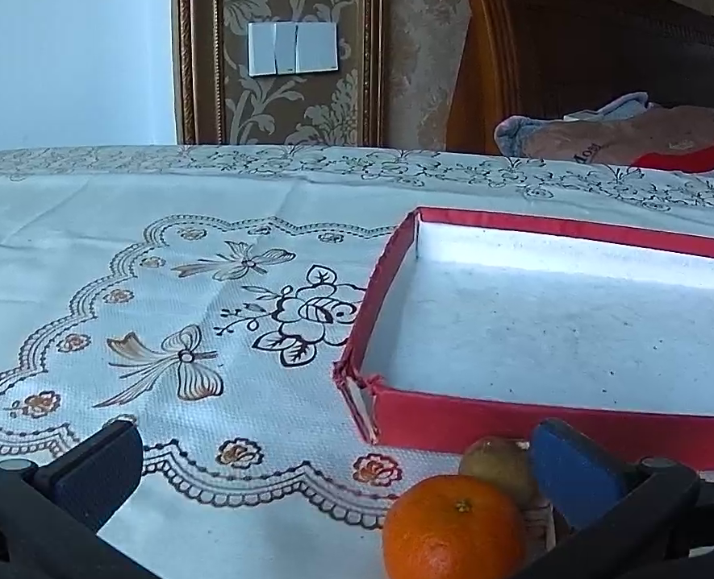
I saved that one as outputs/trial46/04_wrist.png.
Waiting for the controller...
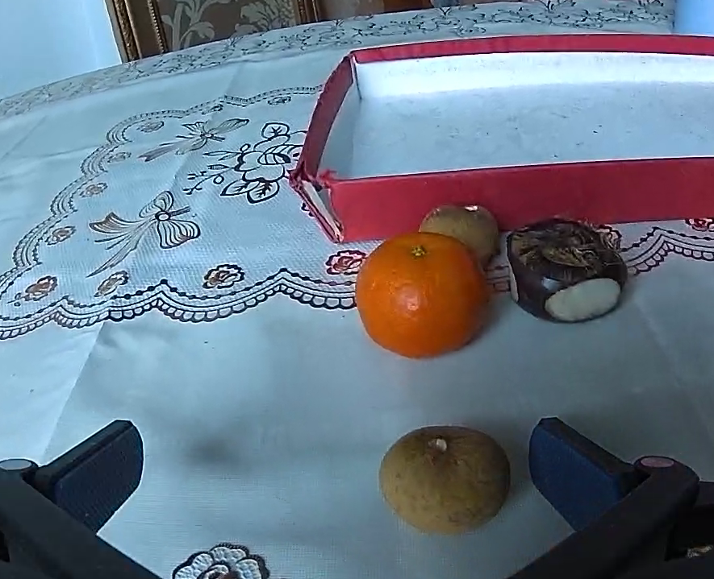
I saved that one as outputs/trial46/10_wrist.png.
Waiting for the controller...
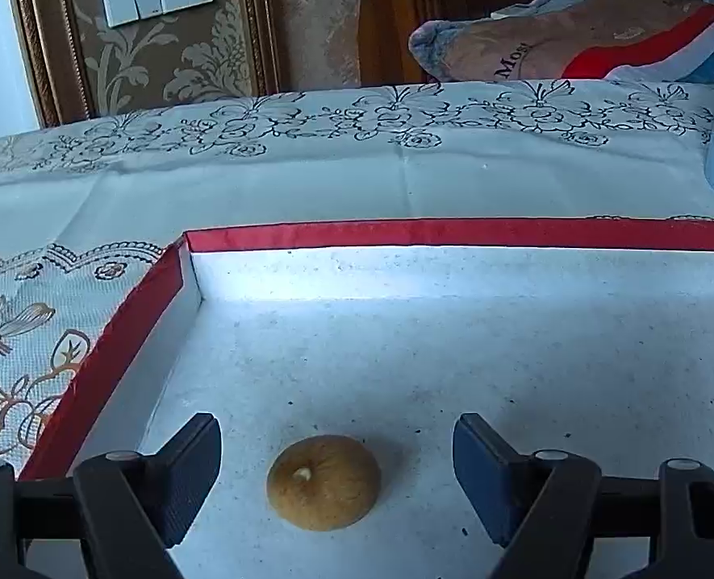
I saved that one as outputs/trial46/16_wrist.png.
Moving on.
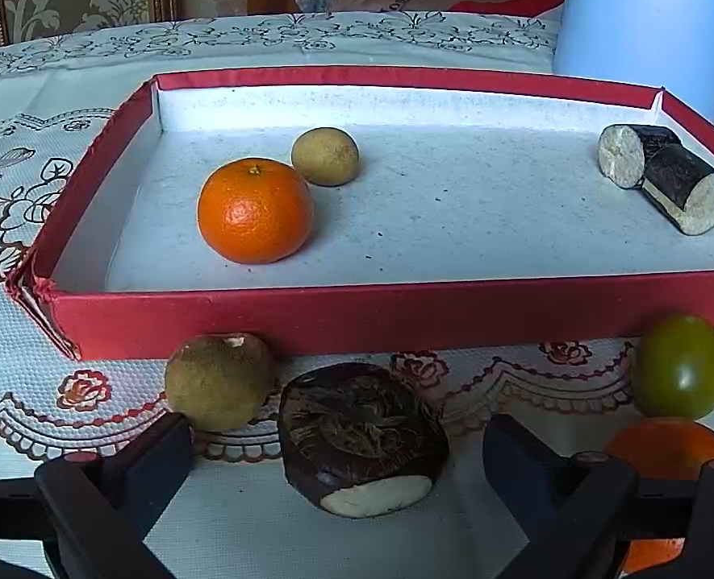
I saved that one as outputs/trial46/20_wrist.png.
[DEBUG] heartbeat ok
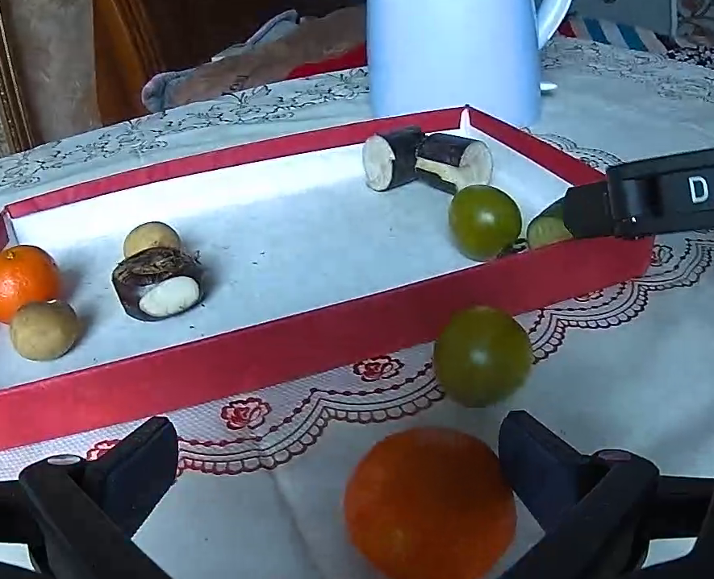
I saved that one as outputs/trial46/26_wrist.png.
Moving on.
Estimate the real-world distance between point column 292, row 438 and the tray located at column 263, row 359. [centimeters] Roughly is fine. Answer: 3 centimetres
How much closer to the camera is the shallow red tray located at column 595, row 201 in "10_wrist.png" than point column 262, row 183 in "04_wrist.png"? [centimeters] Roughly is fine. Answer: 30 centimetres
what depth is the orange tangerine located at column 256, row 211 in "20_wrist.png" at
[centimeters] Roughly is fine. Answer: 21 centimetres
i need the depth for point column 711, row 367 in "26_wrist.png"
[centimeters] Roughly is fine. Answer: 20 centimetres
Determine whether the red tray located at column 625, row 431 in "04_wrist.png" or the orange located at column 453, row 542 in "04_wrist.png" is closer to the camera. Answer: The orange
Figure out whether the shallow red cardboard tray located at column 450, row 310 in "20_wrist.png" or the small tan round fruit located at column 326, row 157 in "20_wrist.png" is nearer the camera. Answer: The shallow red cardboard tray
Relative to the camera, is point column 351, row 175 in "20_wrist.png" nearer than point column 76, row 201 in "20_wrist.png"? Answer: No
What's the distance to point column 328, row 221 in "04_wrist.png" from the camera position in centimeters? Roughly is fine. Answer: 46 centimetres
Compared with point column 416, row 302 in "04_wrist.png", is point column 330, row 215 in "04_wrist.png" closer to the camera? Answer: No
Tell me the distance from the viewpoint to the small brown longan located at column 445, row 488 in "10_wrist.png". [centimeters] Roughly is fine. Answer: 13 centimetres
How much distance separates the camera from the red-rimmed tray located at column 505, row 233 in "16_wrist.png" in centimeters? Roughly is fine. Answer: 24 centimetres
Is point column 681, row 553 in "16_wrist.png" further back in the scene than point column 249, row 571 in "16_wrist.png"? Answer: No
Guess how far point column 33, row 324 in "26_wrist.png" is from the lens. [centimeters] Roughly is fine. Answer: 23 centimetres
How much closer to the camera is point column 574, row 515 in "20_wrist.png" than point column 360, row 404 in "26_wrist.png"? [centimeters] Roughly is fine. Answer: 13 centimetres
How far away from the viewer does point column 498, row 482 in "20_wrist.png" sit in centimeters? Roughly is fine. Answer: 13 centimetres
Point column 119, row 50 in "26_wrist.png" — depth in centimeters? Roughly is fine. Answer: 111 centimetres
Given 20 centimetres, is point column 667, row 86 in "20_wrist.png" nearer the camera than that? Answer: No
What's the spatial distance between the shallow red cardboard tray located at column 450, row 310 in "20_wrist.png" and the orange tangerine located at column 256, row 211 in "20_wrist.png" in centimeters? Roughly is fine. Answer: 8 centimetres
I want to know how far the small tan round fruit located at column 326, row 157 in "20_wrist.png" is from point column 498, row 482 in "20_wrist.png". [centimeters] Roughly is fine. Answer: 18 centimetres
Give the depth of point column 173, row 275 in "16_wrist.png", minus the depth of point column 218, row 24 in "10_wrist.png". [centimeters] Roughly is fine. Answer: -73 centimetres
